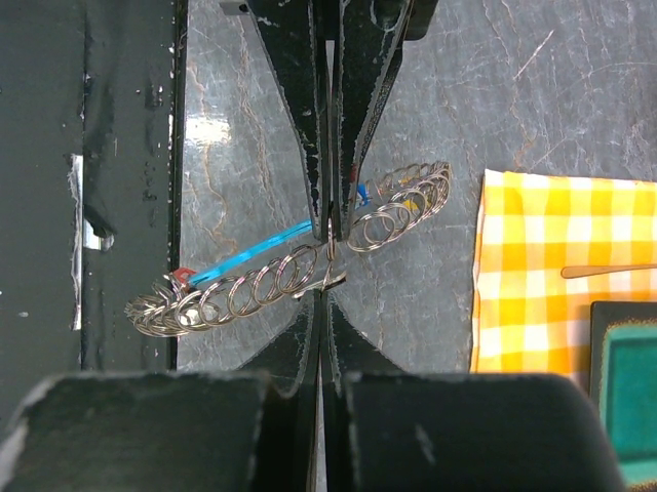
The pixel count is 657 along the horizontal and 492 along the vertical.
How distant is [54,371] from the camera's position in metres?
0.28

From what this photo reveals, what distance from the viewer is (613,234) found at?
39.4cm

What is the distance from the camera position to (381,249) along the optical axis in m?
0.34

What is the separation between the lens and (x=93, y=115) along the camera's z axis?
28.8 cm

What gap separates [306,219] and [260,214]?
0.04 metres

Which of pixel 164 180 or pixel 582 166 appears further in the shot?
pixel 582 166

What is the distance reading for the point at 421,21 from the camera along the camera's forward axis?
14.6cm

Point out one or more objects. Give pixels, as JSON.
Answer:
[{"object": "keyring", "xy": [256, 292]}]

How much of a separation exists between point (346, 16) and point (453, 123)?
0.28 meters

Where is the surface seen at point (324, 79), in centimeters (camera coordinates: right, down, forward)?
(-0.1, -4.8, 11.5)

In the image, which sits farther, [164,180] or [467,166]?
[467,166]

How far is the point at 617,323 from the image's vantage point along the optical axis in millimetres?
378

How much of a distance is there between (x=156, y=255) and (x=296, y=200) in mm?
115

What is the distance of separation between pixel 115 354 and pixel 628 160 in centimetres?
50.5

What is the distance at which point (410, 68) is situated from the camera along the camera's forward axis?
0.35 m

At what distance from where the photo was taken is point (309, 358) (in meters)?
0.09

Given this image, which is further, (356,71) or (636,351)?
(636,351)

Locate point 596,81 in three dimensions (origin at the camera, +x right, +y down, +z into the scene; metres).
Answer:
(0.267, -0.164, 0.393)
